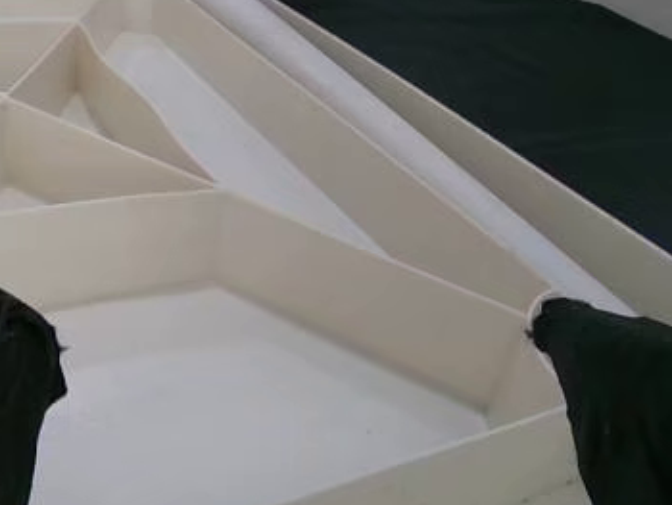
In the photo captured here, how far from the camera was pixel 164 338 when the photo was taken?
0.226m

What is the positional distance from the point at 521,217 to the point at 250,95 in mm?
150

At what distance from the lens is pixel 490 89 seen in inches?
18.78

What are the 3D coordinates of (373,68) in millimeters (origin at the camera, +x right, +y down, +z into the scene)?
(18, -86, 373)

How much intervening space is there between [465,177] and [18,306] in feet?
0.722

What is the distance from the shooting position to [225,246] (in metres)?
0.251

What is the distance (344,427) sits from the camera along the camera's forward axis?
8.30 inches

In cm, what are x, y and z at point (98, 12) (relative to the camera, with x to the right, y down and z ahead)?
(-12.6, -12.8, 40.9)

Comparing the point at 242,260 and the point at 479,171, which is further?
the point at 479,171

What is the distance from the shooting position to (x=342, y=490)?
0.505 feet

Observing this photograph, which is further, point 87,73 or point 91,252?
point 87,73

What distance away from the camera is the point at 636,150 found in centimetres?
43.4

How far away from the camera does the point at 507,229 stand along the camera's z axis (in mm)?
271

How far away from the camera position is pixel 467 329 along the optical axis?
22.7cm

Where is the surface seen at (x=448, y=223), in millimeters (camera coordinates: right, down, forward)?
(39, -10, 284)

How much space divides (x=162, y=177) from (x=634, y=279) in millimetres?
157

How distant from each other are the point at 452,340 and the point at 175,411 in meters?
0.081

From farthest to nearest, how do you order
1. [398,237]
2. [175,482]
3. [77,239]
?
[398,237] → [77,239] → [175,482]

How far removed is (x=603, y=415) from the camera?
9.1cm

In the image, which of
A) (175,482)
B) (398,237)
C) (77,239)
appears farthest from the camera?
(398,237)

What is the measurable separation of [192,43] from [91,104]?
0.095 m

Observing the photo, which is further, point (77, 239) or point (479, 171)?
point (479, 171)

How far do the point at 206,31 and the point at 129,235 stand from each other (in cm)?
20.6
